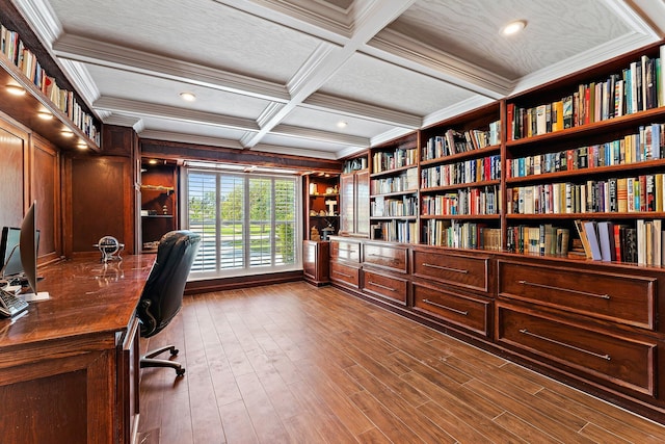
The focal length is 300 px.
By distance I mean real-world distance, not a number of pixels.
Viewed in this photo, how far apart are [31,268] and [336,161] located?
447 centimetres

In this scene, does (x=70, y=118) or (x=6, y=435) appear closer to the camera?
(x=6, y=435)

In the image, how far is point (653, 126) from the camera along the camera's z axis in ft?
6.30

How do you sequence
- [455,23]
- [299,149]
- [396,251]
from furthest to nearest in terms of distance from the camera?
[299,149], [396,251], [455,23]

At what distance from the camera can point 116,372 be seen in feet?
3.61

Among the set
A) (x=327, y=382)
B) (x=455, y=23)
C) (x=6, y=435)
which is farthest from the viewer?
(x=327, y=382)

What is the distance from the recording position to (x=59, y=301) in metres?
1.41

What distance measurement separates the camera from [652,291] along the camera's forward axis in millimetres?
1787

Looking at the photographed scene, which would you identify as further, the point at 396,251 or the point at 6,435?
the point at 396,251

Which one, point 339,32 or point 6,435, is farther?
point 339,32

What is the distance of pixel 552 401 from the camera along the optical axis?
1948 mm

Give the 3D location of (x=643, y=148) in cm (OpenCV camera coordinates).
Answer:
(207, -49, 197)

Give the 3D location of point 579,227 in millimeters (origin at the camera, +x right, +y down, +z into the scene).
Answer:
(1901, 40, 2283)

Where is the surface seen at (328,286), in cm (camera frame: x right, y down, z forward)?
(-6, 111, 512)

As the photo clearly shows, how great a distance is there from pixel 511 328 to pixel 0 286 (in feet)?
11.4

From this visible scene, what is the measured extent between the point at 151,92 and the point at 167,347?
2.29 metres

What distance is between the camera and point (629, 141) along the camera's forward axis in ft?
6.70

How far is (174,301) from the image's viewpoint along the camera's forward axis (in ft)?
7.30

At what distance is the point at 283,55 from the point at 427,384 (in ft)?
8.53

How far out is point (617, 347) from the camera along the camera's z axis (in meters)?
1.93

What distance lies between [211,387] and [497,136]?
3.24 meters

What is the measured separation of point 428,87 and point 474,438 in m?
2.64

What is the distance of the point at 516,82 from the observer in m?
2.61
